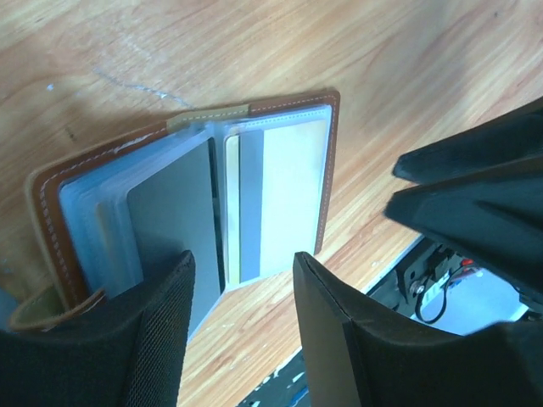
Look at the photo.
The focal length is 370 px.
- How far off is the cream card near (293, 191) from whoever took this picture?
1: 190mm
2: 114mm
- 1
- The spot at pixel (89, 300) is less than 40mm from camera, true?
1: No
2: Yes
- 1
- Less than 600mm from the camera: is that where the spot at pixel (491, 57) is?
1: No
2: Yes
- 2
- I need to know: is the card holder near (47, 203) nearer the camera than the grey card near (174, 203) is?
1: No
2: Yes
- 2
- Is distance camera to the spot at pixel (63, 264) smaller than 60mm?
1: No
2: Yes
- 1
